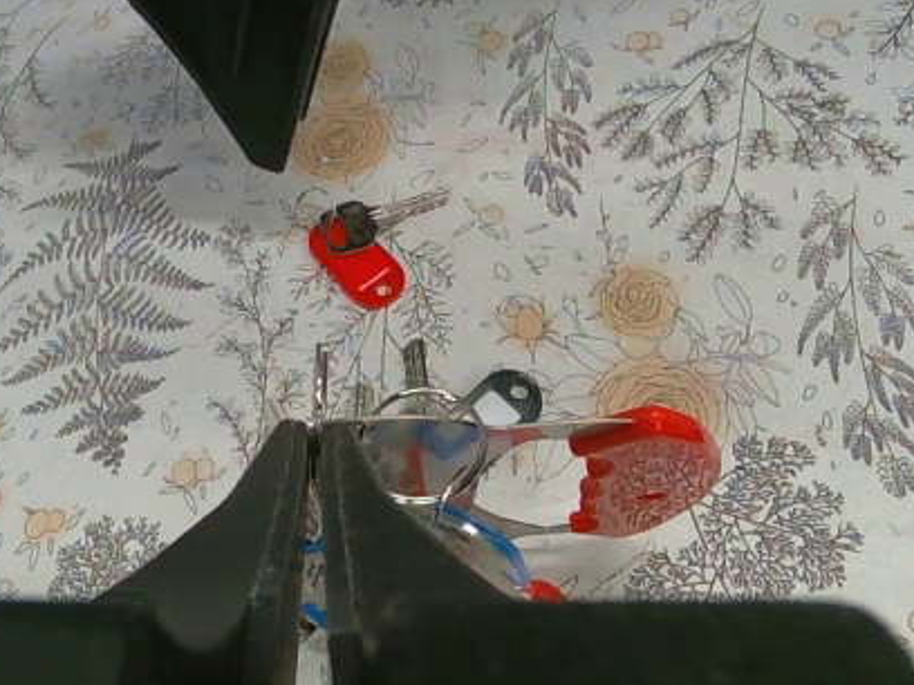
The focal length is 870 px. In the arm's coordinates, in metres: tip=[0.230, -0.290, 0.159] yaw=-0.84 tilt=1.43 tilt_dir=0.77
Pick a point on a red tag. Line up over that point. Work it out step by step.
Red tag: at (368, 274)
Spot straight below the gripper: (441, 623)
Offset right in the image ≈ -0.018 m
Offset up in the image ≈ 0.127 m
Image right, in the arm's axes = (cos(yaw), sin(yaw)) = (cos(-0.84), sin(-0.84)) = (0.667, -0.745)
Image up, in the arm's axes = (-sin(yaw), cos(yaw)) = (0.745, 0.667)
Move = offset right × image right + offset up × image up = -0.018 × (0.667, -0.745) + 0.127 × (0.745, 0.667) = (0.083, 0.098) m
Target = tip + move = (0.230, -0.290) + (0.083, 0.098) = (0.313, -0.192) m
Length of the move = √(0.083² + 0.098²) = 0.128 m
Lined up already (within 0.02 m)? 0.128 ≥ 0.02, so no
